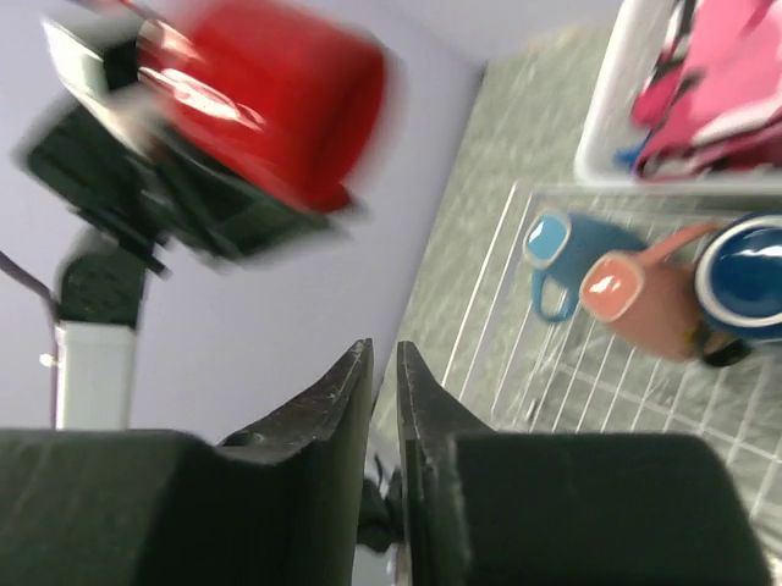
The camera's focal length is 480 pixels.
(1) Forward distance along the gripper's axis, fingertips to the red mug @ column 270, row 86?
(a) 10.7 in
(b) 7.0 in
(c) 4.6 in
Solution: (c) 4.6 in
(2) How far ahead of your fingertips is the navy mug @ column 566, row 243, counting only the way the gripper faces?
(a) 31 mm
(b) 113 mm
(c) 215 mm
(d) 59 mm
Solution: (c) 215 mm
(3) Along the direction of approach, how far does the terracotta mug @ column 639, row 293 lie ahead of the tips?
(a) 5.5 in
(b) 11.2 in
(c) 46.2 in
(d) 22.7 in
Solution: (a) 5.5 in
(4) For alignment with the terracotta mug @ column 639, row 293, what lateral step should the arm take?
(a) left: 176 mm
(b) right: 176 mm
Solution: (b) right: 176 mm
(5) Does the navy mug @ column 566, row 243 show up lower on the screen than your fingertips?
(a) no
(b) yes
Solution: (a) no
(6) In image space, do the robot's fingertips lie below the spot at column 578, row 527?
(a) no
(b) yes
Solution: (a) no
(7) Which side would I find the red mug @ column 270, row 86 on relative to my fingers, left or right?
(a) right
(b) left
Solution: (b) left
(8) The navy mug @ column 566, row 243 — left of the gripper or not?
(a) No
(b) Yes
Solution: (a) No
